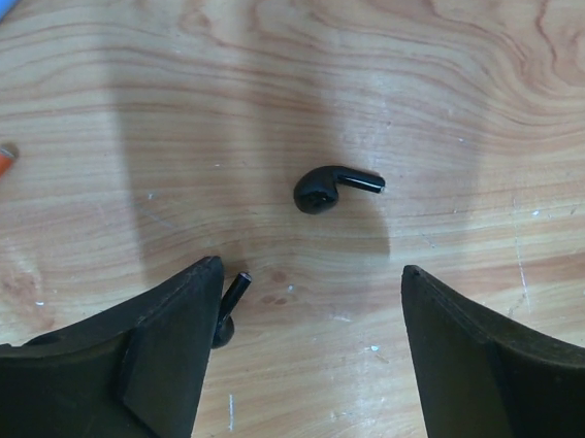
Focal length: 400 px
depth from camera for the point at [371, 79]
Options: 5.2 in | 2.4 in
5.2 in
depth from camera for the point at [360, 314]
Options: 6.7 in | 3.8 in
6.7 in
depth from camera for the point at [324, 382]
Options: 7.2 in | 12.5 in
7.2 in
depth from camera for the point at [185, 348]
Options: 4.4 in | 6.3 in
4.4 in
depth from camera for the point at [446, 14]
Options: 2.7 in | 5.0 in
5.0 in
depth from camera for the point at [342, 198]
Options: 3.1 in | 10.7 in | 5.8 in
5.8 in
